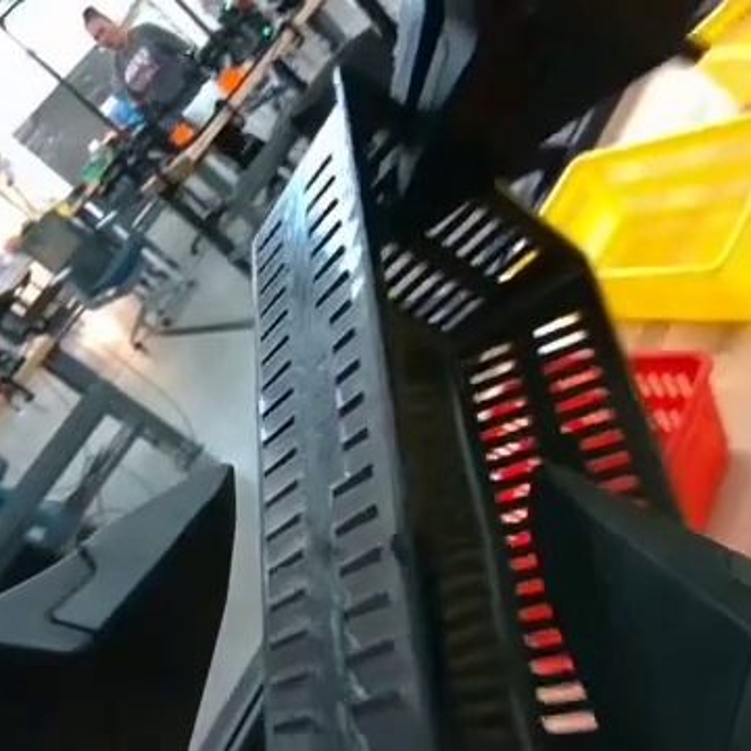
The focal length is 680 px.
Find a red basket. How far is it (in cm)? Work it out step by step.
Location: (672, 374)
Edge pixels: (668, 354), (712, 508)
Apparent size = sqrt((712 - 668)^2 + (508 - 354)^2) = 160 px
True size ≈ 7.5 cm
Distance = focal length * true size / apparent size = 680 * 7.5 / 160 = 31.9 cm
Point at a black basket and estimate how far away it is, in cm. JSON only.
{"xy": [445, 382], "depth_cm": 19.5}
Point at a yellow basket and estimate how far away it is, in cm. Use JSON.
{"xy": [683, 207], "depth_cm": 43.9}
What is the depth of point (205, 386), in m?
3.366
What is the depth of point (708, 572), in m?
0.069
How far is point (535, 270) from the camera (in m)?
0.186
